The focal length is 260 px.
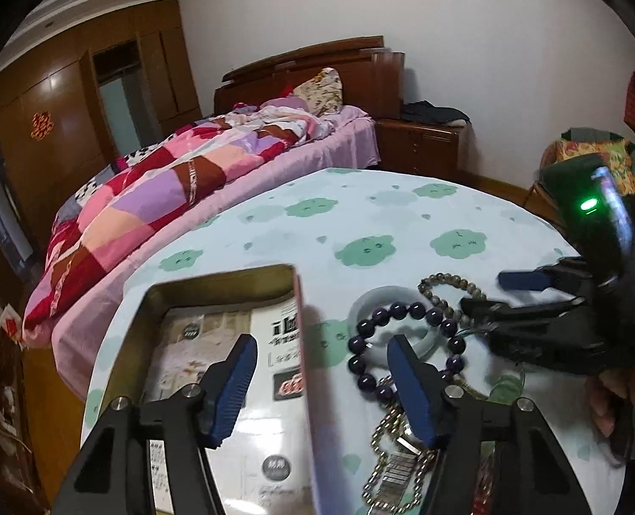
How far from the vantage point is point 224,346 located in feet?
0.662

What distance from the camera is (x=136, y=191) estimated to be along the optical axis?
720mm

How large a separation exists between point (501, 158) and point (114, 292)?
6.923ft

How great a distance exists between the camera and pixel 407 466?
0.365 feet

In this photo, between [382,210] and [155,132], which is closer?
[382,210]

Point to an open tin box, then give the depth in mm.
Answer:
[157, 302], 219 mm

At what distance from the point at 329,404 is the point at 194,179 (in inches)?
34.74

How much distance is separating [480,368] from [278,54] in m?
2.450

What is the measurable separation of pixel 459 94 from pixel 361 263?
1.718 metres

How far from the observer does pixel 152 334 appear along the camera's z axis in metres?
0.204

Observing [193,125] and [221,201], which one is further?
[193,125]

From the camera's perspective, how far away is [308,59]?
1.590 meters

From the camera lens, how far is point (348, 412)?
0.491ft

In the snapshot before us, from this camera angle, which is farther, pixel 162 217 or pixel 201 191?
pixel 201 191

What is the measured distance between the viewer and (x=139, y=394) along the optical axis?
0.160 m

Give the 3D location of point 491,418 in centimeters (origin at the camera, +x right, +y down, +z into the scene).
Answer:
(5.5, 5.0, 5.7)

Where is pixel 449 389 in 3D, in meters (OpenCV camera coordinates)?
(0.043, 0.042, 0.069)

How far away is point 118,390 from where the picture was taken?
0.453ft
